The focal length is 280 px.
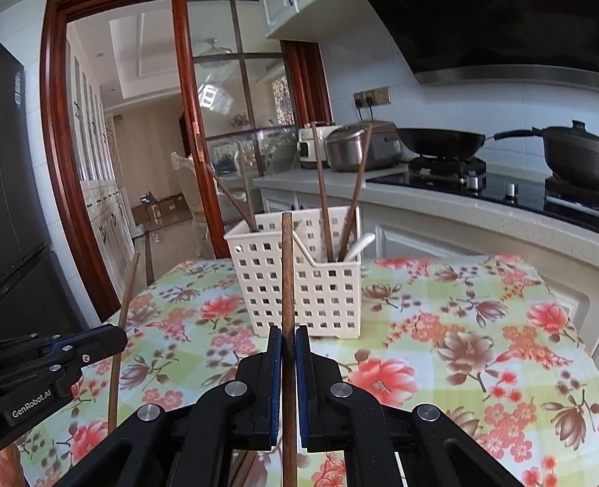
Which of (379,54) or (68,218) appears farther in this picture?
(379,54)

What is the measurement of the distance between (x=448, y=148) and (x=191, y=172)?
2.110 meters

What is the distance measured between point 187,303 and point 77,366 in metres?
0.378

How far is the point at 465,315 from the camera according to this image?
33.2 cm

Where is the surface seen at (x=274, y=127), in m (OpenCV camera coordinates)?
(-0.150, -0.731, 1.635)

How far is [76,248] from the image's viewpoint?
1064mm

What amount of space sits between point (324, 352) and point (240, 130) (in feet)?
4.899

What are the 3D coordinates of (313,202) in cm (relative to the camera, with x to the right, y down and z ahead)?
(5.5, -15.6, 106.1)

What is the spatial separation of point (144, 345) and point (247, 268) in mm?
227

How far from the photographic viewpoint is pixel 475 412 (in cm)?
19.2

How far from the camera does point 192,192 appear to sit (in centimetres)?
245.0

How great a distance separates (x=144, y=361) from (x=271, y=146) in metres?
1.542

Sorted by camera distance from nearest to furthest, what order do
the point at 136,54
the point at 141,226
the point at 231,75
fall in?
1. the point at 231,75
2. the point at 136,54
3. the point at 141,226

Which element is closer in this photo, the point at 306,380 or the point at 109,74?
the point at 306,380

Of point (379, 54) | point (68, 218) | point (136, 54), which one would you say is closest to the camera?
point (68, 218)

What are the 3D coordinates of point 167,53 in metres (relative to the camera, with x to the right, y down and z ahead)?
(-1.877, -2.860, 3.061)

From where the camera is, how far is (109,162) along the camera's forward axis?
2818 millimetres

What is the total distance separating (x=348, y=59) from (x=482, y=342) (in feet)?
5.212

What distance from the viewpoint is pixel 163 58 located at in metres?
3.161

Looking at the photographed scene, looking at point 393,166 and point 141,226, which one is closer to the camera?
point 393,166

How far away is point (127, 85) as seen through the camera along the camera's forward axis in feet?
11.177

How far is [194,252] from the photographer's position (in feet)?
9.980

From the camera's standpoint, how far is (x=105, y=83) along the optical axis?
2.626 meters
